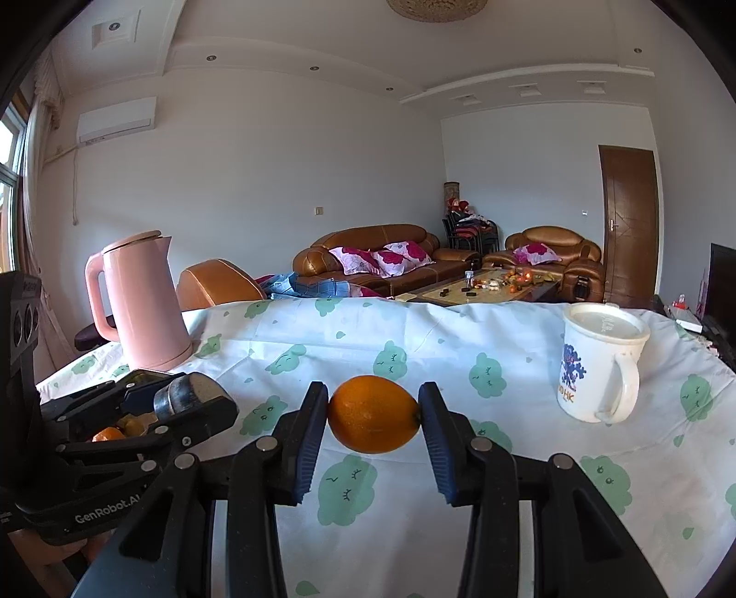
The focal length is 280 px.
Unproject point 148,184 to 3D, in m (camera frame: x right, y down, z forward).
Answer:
(-1.915, -1.141, 1.656)

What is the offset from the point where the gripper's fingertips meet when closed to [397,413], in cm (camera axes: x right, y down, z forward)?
(0.9, 0.3, -2.0)

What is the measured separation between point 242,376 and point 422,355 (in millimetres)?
242

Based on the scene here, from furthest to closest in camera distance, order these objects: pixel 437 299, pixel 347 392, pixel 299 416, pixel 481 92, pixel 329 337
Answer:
pixel 481 92 → pixel 437 299 → pixel 329 337 → pixel 347 392 → pixel 299 416

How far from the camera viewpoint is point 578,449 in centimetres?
17.5

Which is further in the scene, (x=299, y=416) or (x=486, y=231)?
(x=486, y=231)

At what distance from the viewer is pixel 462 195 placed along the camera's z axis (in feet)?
13.611

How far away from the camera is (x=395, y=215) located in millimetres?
3626

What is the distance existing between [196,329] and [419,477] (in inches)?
19.25

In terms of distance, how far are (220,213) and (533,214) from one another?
3.941 meters

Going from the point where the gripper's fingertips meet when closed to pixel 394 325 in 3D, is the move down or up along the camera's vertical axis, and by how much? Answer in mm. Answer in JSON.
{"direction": "up", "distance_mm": 24}

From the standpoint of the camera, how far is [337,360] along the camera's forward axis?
0.371 m

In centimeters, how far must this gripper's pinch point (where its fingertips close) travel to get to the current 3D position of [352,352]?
25.4

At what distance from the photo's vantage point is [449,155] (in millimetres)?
4069

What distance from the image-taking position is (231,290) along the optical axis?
1.290 m

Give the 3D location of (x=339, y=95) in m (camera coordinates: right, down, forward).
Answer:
(-0.393, -2.729, 2.687)

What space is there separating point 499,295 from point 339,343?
1.527m

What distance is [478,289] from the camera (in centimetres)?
179.4

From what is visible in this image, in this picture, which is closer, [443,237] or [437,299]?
[437,299]

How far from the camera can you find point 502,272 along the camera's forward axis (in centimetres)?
215.8

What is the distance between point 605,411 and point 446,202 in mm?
4628

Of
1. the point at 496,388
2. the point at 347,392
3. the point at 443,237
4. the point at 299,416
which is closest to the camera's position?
the point at 299,416

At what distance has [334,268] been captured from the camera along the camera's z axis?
8.468ft

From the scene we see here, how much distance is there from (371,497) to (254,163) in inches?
114.31

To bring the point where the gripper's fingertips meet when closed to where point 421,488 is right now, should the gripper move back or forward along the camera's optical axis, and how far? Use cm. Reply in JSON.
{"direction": "forward", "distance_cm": 4.8}

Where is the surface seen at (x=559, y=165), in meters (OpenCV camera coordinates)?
(2.621, -2.112, 2.866)

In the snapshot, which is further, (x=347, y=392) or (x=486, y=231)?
(x=486, y=231)
